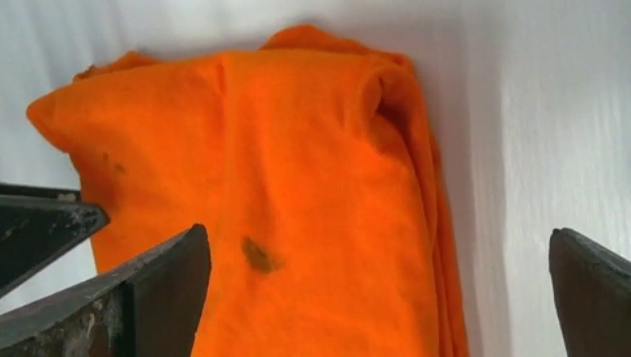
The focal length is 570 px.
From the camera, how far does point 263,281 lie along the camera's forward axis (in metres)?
0.265

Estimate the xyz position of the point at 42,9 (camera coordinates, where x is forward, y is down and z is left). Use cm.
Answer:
(38.0, -10.7, 17.1)

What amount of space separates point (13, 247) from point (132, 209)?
2.26 inches

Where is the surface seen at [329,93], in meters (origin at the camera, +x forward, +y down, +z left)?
(0.203, -0.030, -0.006)

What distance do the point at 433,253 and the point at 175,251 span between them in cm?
10.9

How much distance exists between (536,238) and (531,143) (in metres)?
0.035

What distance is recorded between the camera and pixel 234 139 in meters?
0.249

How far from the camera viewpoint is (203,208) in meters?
0.290

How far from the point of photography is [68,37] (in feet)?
1.205

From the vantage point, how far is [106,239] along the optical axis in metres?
0.348

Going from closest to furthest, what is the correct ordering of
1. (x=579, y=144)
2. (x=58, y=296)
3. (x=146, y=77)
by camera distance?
(x=58, y=296), (x=579, y=144), (x=146, y=77)

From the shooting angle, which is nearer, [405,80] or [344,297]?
[405,80]

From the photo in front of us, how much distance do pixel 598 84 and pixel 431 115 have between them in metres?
0.063

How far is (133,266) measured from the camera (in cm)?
12.1

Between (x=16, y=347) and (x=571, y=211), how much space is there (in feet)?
0.540

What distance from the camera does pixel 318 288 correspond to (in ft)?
0.798

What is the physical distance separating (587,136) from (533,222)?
38 mm

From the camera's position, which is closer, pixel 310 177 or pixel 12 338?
pixel 12 338

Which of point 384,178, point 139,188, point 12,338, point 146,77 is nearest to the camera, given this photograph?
point 12,338

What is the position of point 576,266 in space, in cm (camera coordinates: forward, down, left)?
(12.1, 2.0, -5.9)

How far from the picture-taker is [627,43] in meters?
0.158

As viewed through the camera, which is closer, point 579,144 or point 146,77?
point 579,144

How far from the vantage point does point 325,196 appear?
22.3cm
